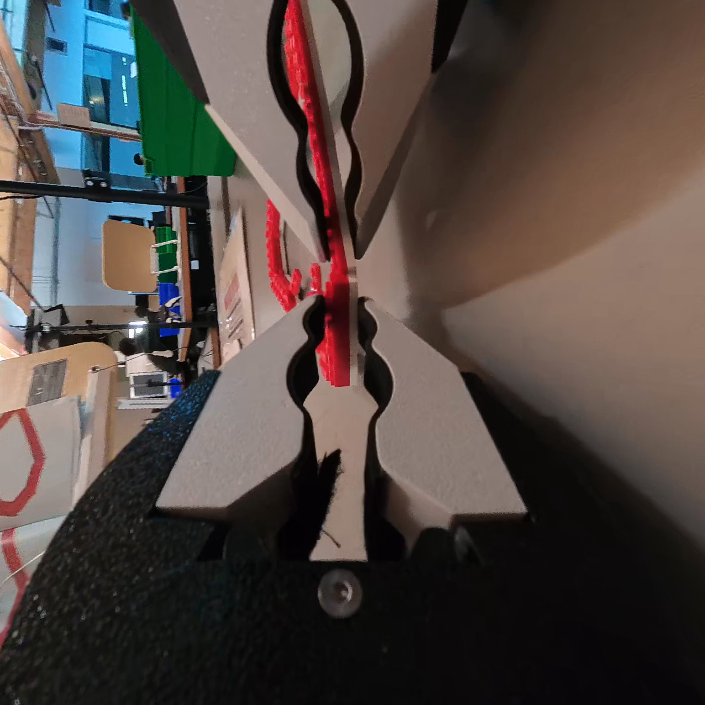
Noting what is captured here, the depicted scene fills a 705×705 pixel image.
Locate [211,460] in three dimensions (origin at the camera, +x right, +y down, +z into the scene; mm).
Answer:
(-28, 21, 72)

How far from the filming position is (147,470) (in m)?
0.069

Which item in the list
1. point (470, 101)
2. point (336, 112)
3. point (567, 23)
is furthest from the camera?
point (336, 112)

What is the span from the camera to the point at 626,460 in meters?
0.084

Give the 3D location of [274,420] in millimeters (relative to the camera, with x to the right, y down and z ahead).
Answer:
(-18, 15, 81)

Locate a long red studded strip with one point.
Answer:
[311,113]

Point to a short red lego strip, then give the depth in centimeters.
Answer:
(337, 349), 14.2 centimeters

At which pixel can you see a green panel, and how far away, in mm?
(174, 113), 352 mm

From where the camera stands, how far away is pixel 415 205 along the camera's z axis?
0.141 m

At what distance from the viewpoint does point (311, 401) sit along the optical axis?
25.1 centimetres

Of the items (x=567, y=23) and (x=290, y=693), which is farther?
(x=567, y=23)

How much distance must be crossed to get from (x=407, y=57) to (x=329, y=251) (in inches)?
2.53

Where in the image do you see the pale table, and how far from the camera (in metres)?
(610, 326), 0.085 metres

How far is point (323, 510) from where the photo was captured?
237mm

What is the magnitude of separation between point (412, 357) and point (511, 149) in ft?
0.213

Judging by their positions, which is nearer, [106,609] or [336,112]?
[106,609]

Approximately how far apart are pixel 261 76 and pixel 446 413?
98 mm

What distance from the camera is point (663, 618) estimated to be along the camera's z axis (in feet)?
0.257

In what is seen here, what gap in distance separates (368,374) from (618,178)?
0.241ft

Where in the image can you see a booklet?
(235, 292)

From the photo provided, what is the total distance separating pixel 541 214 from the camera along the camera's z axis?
0.317 feet

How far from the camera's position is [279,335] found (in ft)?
0.350
